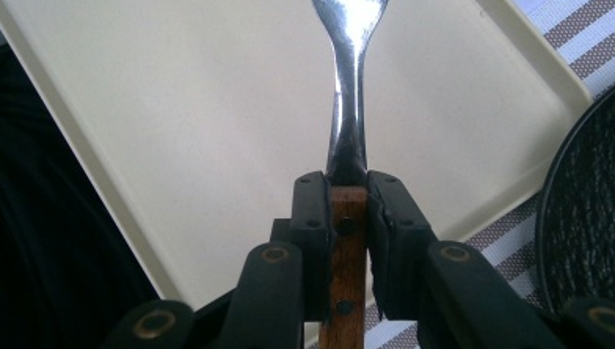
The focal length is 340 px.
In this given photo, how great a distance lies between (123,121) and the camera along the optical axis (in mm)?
237

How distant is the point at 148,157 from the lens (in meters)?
0.232

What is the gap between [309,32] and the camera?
0.722ft

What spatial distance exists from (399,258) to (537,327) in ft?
0.097

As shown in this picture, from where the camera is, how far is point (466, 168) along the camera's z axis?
0.198m

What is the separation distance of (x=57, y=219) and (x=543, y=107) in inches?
13.19

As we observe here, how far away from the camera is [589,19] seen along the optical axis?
0.630 feet

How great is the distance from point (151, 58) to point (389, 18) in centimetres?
16.2

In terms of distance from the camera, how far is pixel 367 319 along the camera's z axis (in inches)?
7.98

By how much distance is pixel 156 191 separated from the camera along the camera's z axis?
0.755 feet

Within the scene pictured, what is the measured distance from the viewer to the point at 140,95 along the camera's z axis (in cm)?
23.7

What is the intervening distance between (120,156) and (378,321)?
200mm

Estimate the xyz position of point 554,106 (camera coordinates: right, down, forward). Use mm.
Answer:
(142, -39, 191)

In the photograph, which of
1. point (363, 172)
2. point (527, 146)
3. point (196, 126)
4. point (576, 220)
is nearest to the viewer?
point (363, 172)

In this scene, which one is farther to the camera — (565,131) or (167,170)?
(167,170)

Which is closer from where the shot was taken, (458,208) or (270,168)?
(458,208)

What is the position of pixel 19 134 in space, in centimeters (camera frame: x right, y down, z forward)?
(-22.1, -3.1, 26.7)

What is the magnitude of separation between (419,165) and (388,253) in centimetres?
13.8

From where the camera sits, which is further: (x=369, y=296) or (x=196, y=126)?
(x=196, y=126)

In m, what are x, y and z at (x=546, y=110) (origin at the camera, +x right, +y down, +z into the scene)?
(0.138, -0.037, 0.192)

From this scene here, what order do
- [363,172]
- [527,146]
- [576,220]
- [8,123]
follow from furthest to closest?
[8,123] → [527,146] → [576,220] → [363,172]

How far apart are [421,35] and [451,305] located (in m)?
0.190

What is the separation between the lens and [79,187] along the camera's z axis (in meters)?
0.257
